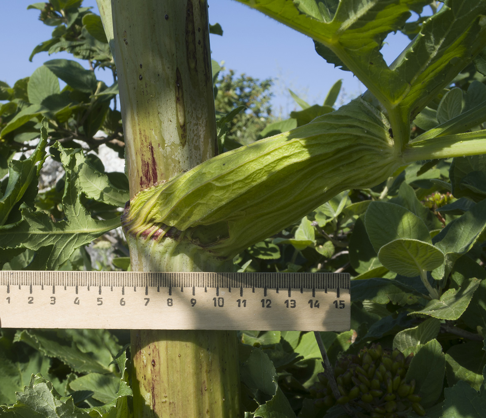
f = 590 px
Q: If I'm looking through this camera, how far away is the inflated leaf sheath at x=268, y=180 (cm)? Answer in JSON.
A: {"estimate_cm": 24.4}
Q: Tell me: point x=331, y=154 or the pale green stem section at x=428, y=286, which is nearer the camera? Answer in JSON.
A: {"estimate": "point x=331, y=154"}
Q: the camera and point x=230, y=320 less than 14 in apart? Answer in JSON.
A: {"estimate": true}
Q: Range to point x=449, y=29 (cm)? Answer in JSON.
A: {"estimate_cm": 22.3}
